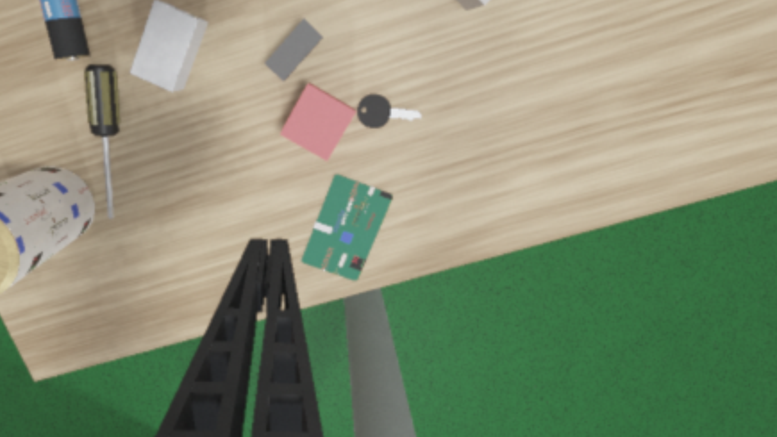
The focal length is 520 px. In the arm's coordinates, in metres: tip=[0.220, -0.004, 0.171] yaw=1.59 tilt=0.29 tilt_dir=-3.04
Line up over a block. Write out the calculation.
Block: at (318, 122)
Spot straight below the gripper: (305, 125)
Gap right in the picture ≈ 0.010 m
Gap up in the picture ≈ 0.003 m
Picture right, in the arm's axes = (cos(yaw), sin(yaw)) = (cos(1.59), sin(1.59)) = (-0.019, 1.000)
Picture up, in the arm's axes = (-sin(yaw), cos(yaw)) = (-1.000, -0.019)
Move = gap right × picture right + gap up × picture up = 0.010 × (-0.019, 1.000) + 0.003 × (-1.000, -0.019) = (-0.003, 0.010) m
Target = tip + move = (0.220, -0.004) + (-0.003, 0.010) = (0.217, 0.006) m
Distance to move = √((-0.003)² + 0.010²) = 0.010 m
Already lined up (within 0.02 m)? 0.010 < 0.02, so yes
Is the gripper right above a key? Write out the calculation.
Key: at (381, 111)
Spot straight below the gripper: (305, 125)
Gap right in the picture ≈ 0.059 m
Gap up in the picture ≈ 0.010 m
Picture right, in the arm's axes = (cos(yaw), sin(yaw)) = (cos(1.59), sin(1.59)) = (-0.019, 1.000)
Picture up, in the arm's axes = (-sin(yaw), cos(yaw)) = (-1.000, -0.019)
Move = gap right × picture right + gap up × picture up = 0.059 × (-0.019, 1.000) + 0.010 × (-1.000, -0.019) = (-0.011, 0.059) m
Target = tip + move = (0.220, -0.004) + (-0.011, 0.059) = (0.209, 0.055) m
Distance to move = √((-0.011)² + 0.059²) = 0.060 m
Lined up (within 0.02 m)? 0.060 ≥ 0.02, so no
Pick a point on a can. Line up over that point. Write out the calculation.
Can: at (2, 230)
Spot straight below the gripper: (305, 125)
Gap right in the picture ≈ -0.185 m
Gap up in the picture ≈ -0.059 m
Picture right, in the arm's axes = (cos(yaw), sin(yaw)) = (cos(1.59), sin(1.59)) = (-0.019, 1.000)
Picture up, in the arm's axes = (-sin(yaw), cos(yaw)) = (-1.000, -0.019)
Move = gap right × picture right + gap up × picture up = -0.185 × (-0.019, 1.000) + (-0.059) × (-1.000, -0.019) = (0.063, -0.184) m
Target = tip + move = (0.220, -0.004) + (0.063, -0.184) = (0.283, -0.188) m
Distance to move = √(0.063² + (-0.184)²) = 0.194 m
Already lined up (within 0.02 m)? 0.194 ≥ 0.02, so no
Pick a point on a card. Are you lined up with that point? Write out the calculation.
Card: at (347, 227)
Spot straight below the gripper: (305, 125)
Gap right in the picture ≈ 0.036 m
Gap up in the picture ≈ -0.091 m
Picture right, in the arm's axes = (cos(yaw), sin(yaw)) = (cos(1.59), sin(1.59)) = (-0.019, 1.000)
Picture up, in the arm's axes = (-sin(yaw), cos(yaw)) = (-1.000, -0.019)
Move = gap right × picture right + gap up × picture up = 0.036 × (-0.019, 1.000) + (-0.091) × (-1.000, -0.019) = (0.090, 0.038) m
Target = tip + move = (0.220, -0.004) + (0.090, 0.038) = (0.310, 0.034) m
Distance to move = √(0.090² + 0.038²) = 0.098 m
Lined up (within 0.02 m)? 0.098 ≥ 0.02, so no
